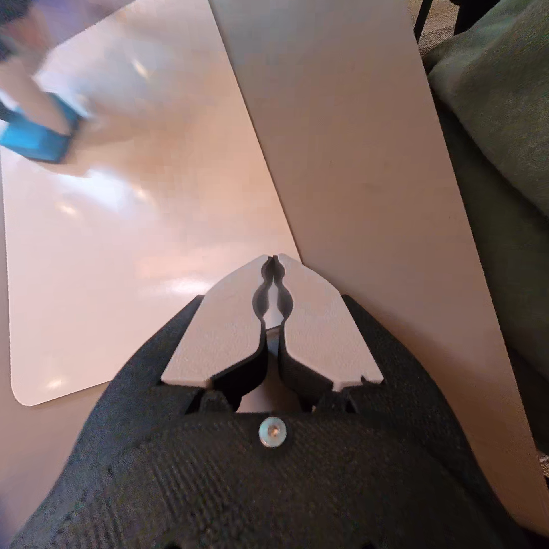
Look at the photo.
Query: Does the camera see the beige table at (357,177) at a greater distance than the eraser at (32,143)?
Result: No.
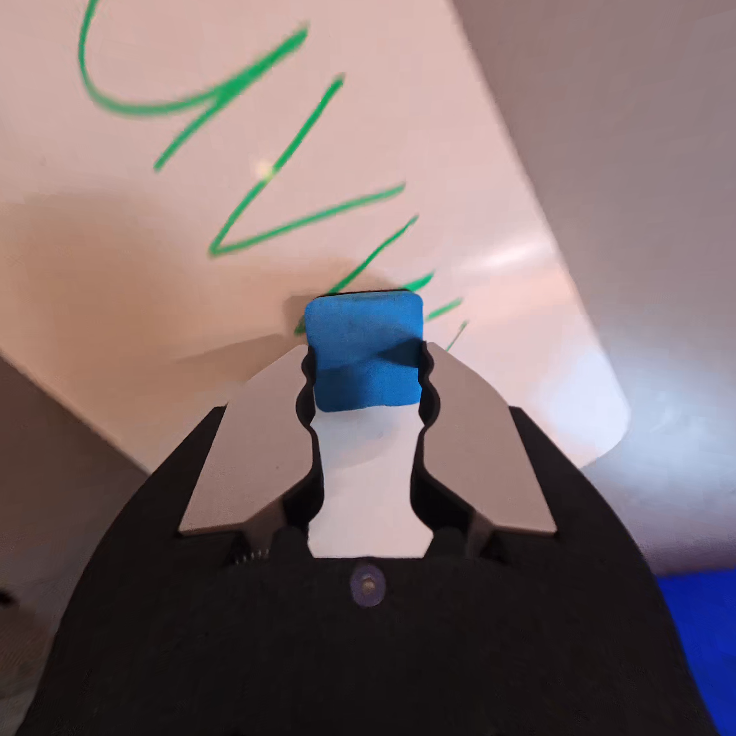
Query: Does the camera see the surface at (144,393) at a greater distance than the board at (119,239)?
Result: Yes.
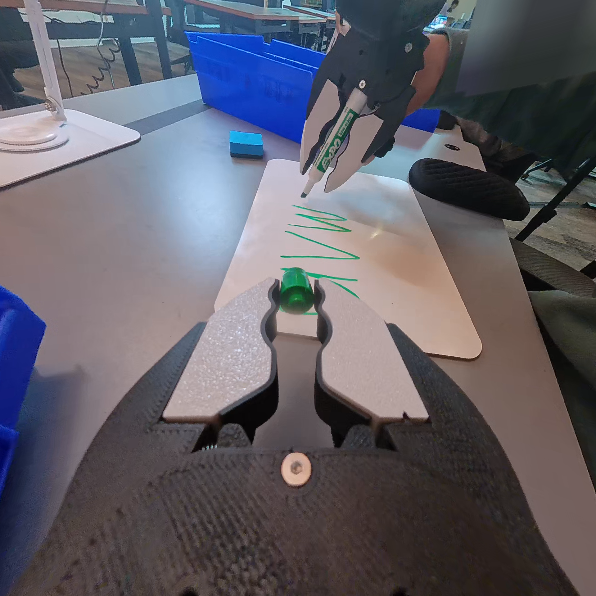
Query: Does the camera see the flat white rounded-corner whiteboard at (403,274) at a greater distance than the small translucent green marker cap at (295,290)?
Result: Yes.
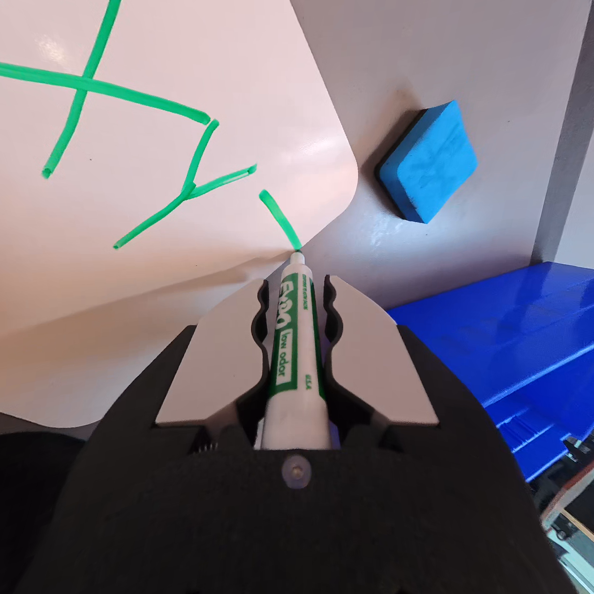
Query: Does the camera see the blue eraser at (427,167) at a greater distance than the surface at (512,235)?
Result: No.
